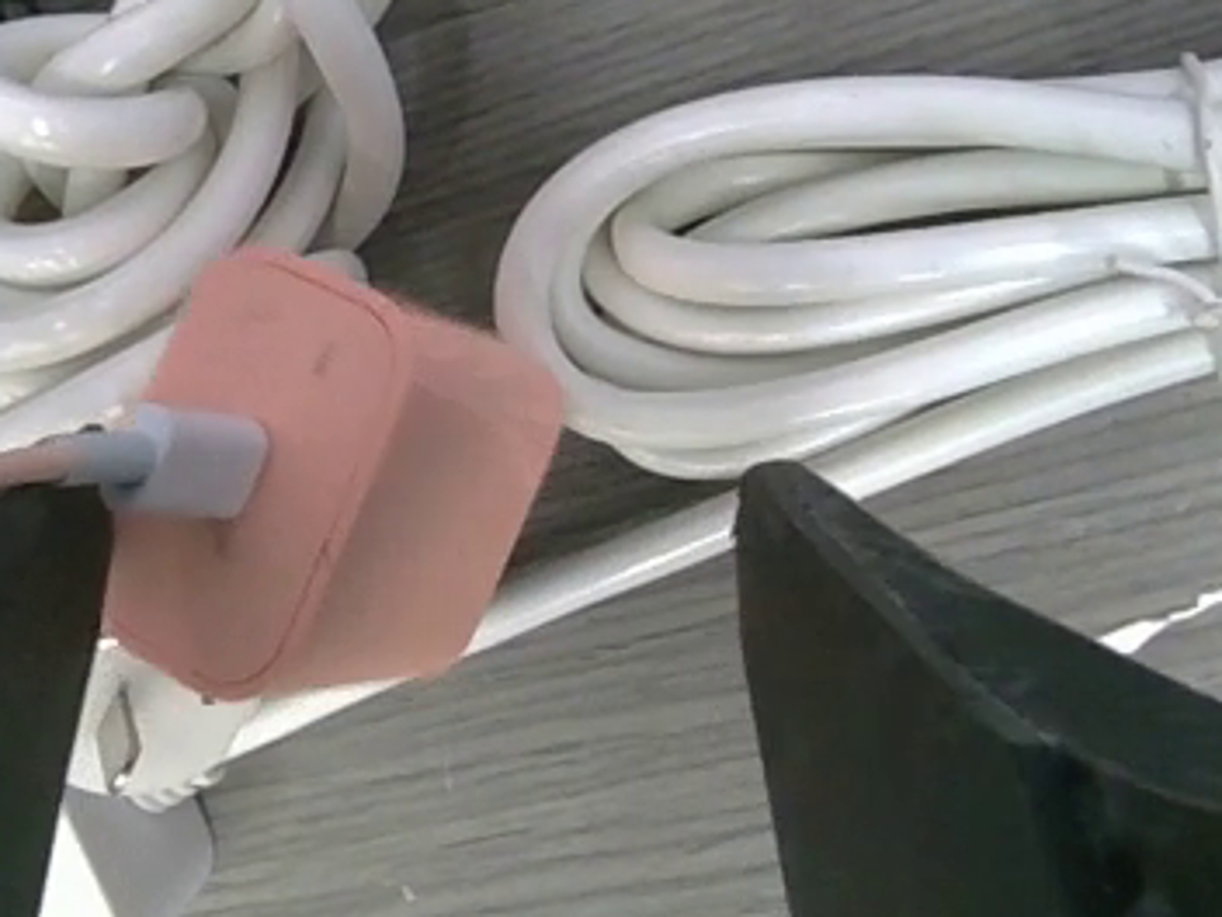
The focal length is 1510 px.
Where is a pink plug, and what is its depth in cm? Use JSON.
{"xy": [324, 592], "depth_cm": 13.9}
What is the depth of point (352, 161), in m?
0.181
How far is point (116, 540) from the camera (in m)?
0.148
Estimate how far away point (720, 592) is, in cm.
20.6
